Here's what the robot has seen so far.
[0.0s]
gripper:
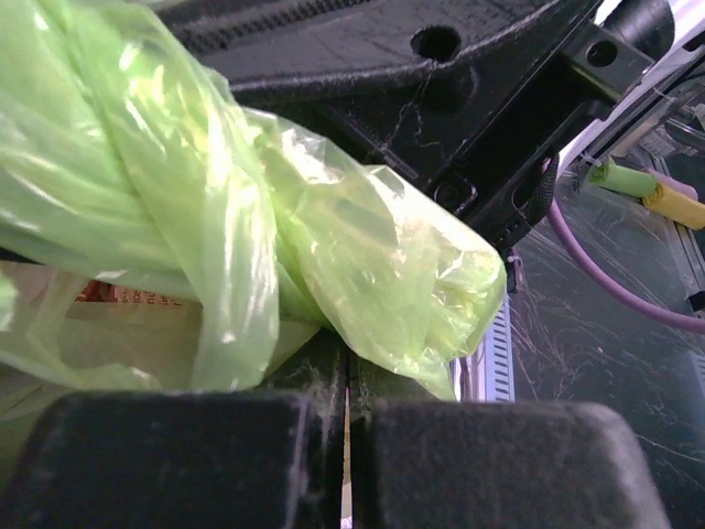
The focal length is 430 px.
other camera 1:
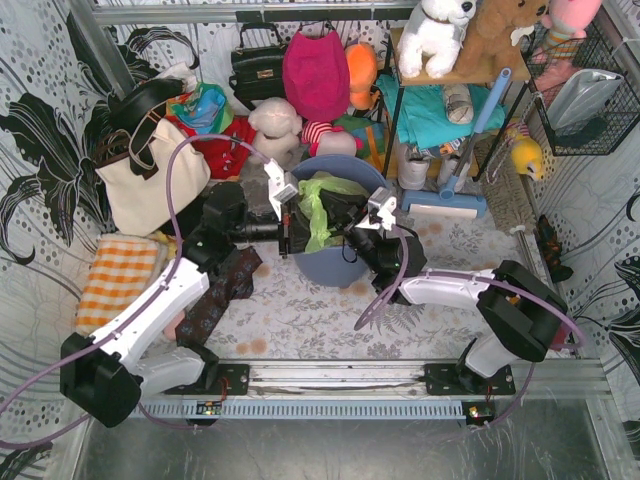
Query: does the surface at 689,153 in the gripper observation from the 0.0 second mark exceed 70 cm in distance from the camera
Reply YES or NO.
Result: YES
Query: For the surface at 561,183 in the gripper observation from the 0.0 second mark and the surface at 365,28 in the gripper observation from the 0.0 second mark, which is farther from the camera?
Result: Looks like the surface at 561,183 in the gripper observation from the 0.0 second mark.
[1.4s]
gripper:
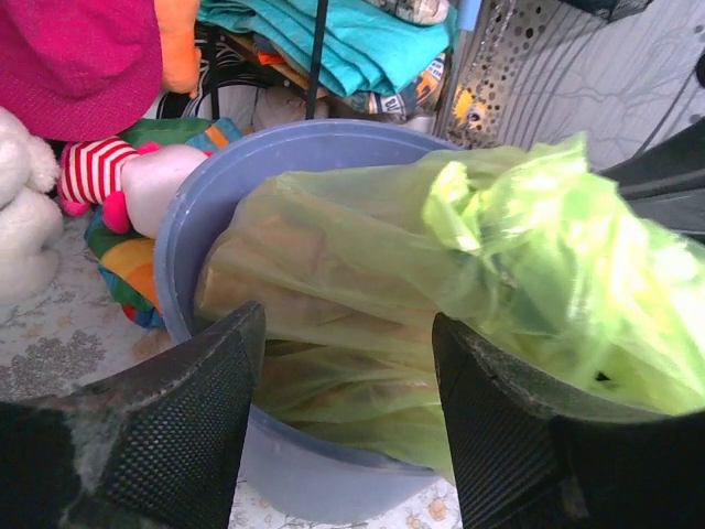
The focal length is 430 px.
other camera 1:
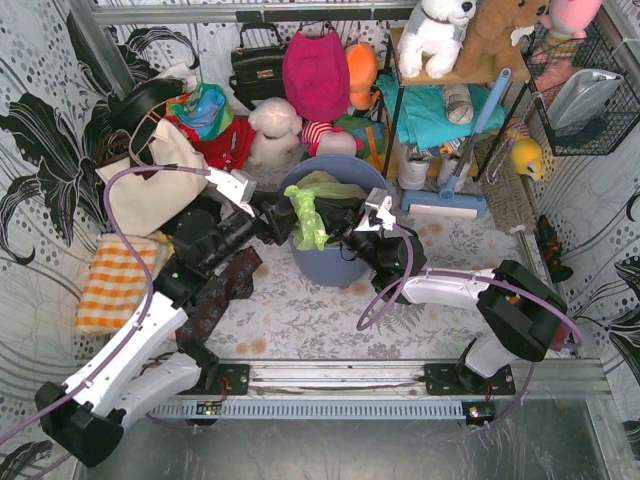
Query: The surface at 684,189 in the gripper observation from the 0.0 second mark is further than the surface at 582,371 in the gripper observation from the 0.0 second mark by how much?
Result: The surface at 684,189 in the gripper observation from the 0.0 second mark sits 31.3 cm further back.
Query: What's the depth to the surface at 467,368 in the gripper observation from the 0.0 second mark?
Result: Roughly 50.7 cm from the viewpoint.
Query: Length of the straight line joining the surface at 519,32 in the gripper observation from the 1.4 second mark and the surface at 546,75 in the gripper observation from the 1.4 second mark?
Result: About 9.4 cm, straight-line.
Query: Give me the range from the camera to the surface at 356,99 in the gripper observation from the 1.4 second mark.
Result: 48.6 cm from the camera.
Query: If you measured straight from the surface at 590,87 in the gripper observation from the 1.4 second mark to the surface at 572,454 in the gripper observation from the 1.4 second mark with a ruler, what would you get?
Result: I'd say 84.1 cm.
